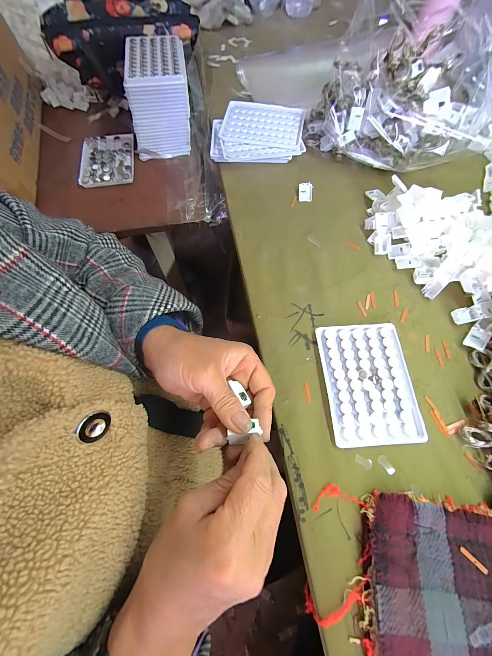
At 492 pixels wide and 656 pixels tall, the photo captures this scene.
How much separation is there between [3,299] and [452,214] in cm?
47.9

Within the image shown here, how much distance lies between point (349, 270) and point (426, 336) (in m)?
0.121

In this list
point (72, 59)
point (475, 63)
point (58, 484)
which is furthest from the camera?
point (72, 59)

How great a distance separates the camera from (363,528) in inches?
9.44

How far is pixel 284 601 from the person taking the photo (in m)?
0.798

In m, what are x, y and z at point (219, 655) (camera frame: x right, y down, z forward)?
(-0.075, 0.932, 0.748)

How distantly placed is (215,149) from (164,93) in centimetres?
10.5

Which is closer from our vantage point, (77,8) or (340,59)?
(340,59)

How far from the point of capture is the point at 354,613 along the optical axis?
0.217 m

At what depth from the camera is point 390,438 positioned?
27.2 centimetres

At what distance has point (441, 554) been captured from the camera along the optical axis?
0.731 feet

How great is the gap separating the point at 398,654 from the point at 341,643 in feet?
0.137

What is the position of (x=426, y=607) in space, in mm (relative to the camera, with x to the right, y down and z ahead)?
(143, 222, 209)

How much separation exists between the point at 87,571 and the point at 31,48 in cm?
90.0

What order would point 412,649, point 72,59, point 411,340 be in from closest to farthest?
point 412,649, point 411,340, point 72,59

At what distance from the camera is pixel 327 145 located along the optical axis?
42.3 centimetres

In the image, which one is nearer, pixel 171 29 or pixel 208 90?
pixel 171 29

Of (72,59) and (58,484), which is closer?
(58,484)

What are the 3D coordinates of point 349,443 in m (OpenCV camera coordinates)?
(0.105, 0.117, 0.267)

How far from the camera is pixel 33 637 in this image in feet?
0.446

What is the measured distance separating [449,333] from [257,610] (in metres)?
0.987

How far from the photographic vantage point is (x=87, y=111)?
21.18 inches

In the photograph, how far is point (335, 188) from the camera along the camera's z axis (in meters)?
0.406
